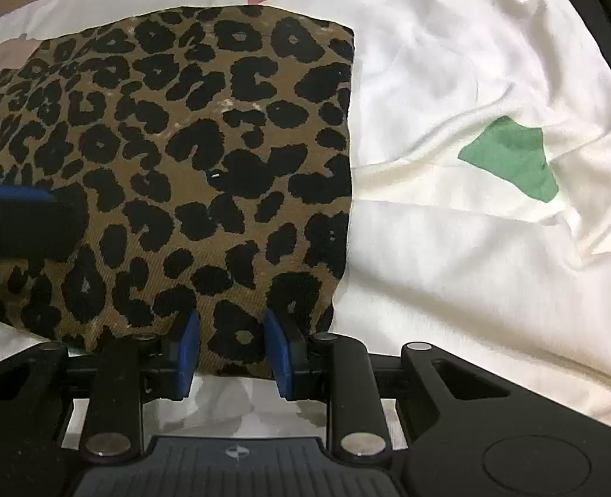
1. Give me the range from the camera to point (130, 324).
a: 26 cm b: 10 cm c: 16 cm d: 42 cm
c
2. please estimate depth for point (168, 190)
a: 7 cm b: 18 cm c: 12 cm d: 27 cm
b
3. Let me check the distance from point (130, 324) to point (336, 46).
a: 27 cm b: 17 cm
b
4. Please tell me the depth of point (450, 238) as seen from the camera.
a: 71 cm b: 16 cm c: 8 cm d: 34 cm
b
